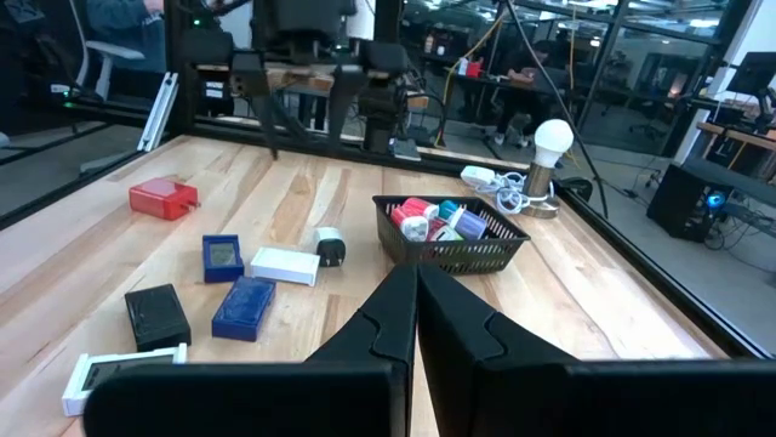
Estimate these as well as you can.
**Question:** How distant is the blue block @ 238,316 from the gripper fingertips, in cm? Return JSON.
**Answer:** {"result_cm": 24.1}

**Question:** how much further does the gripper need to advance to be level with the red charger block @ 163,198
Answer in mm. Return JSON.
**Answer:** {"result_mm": 321}

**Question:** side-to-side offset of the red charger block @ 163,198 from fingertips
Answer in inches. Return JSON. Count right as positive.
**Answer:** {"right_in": -10.3}

